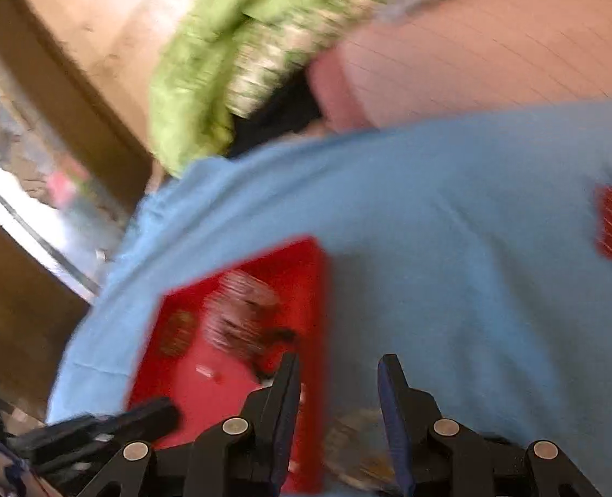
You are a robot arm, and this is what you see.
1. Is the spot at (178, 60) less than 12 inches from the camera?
no
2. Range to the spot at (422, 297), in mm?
251 millimetres
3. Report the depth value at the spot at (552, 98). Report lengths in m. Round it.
0.34 metres
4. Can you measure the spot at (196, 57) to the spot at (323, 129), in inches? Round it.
13 inches
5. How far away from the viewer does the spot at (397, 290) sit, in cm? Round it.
27 centimetres
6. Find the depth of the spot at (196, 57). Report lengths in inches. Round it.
24 inches
